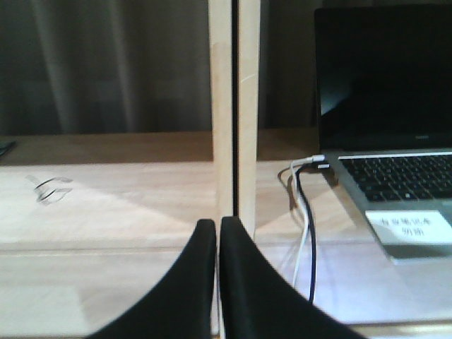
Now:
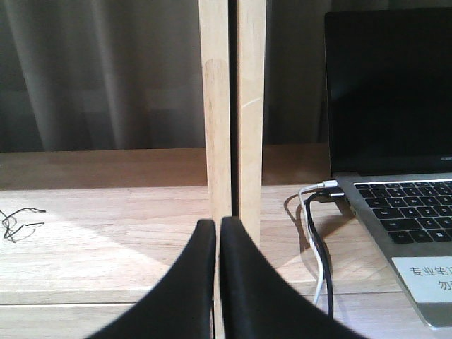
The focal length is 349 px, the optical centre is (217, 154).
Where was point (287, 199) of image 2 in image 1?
[281, 171]
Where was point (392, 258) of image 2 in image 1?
[365, 212]
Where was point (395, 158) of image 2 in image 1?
[375, 137]
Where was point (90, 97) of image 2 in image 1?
[104, 87]
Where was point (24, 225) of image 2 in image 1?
[54, 191]
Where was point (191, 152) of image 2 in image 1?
[196, 134]
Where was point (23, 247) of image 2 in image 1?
[56, 207]
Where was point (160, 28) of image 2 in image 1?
[168, 24]
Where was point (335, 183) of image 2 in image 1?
[322, 157]
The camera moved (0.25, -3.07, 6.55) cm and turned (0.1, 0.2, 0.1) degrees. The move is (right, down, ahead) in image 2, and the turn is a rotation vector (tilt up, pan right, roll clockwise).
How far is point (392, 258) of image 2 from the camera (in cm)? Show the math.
Match in image 1: (365, 212)
Lens distortion: small
Corrected for the turn = (365, 212) rotated by (-0.1, -0.2, -0.1) degrees = (364, 212)
Shift in y = 212 - 258 = -46 px
Pixels from centre = 212 - 154 = 58 px
Depth = (focal length × move down - pixels from centre × move ahead) / shift = (349 × (-3.07) - 58 × 6.55) / (-46) = (-1071.43 - 379.9) / (-46) = -1451.33 / (-46) = 31.6 cm
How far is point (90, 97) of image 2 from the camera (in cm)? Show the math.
Match in image 1: (104, 87)
Lens distortion: small
Corrected for the turn = (104, 87) rotated by (-0.1, -0.2, -0.1) degrees = (103, 88)
Shift in x = 103 - 90 = 13 px
Pixels from centre = 103 - 217 = -114 px
Depth = (focal length × move right - pixels from centre × move ahead) / shift = (349 × 0.25 - (-114) × 6.55) / 13 = (87.25 - (-746.7)) / 13 = 833.95 / 13 = 64.2 cm
